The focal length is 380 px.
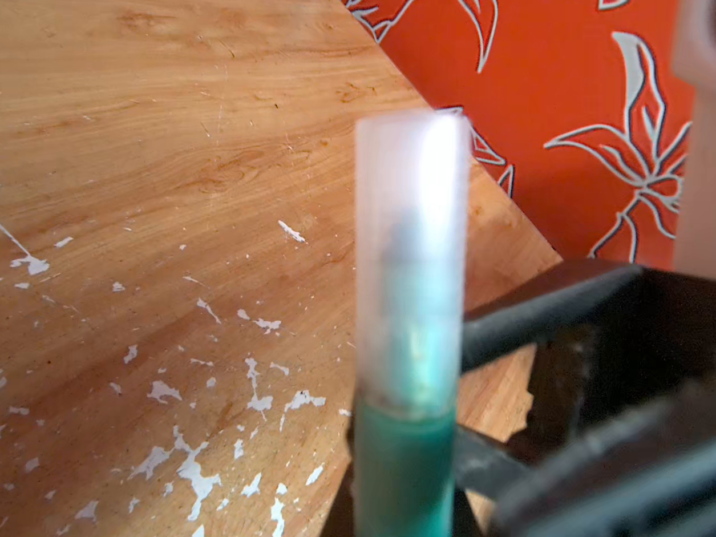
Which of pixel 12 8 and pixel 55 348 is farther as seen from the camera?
pixel 12 8

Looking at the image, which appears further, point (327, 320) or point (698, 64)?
point (327, 320)

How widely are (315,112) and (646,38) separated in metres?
0.45

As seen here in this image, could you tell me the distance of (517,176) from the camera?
65.6 cm

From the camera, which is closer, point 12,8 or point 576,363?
point 576,363

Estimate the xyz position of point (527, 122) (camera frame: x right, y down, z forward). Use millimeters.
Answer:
(284, -228, 611)

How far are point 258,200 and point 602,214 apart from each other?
543mm

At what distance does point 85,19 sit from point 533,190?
2.060 feet

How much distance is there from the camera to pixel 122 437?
0.759ft

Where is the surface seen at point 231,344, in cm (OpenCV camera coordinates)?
(-8.8, 5.0, 28.4)

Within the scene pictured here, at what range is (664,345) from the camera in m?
0.09

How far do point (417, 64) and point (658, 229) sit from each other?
1.574ft

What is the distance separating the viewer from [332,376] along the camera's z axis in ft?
1.00

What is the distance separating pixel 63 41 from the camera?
1.138 feet

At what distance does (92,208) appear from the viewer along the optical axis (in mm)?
288

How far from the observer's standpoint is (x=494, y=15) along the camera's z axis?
58.1 cm

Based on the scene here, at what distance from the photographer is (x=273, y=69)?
46.6 cm

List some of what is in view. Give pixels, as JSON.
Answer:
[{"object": "capped green pen", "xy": [401, 495]}]
